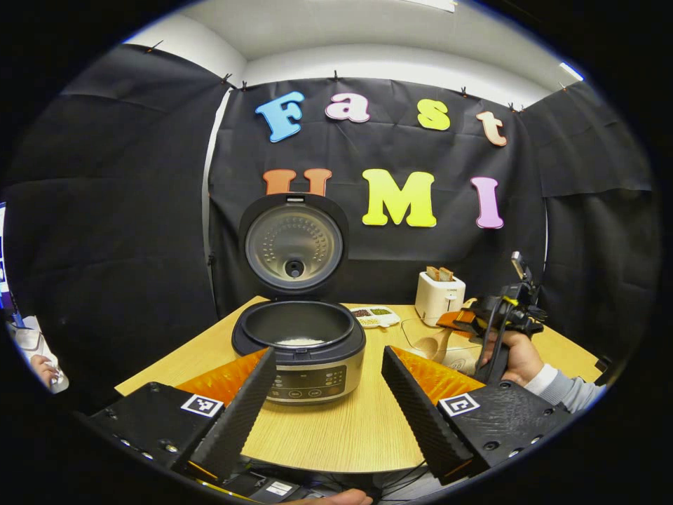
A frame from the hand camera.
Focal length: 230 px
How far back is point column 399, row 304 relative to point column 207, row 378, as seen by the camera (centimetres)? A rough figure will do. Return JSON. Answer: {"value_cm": 86}
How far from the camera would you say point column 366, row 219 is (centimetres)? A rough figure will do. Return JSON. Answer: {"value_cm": 93}
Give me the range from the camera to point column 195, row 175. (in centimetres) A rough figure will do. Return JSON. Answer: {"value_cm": 81}
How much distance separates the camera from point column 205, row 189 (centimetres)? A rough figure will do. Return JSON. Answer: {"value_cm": 90}
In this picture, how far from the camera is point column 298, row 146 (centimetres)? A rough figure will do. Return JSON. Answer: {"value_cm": 92}
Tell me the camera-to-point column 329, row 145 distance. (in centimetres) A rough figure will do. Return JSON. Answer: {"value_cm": 91}
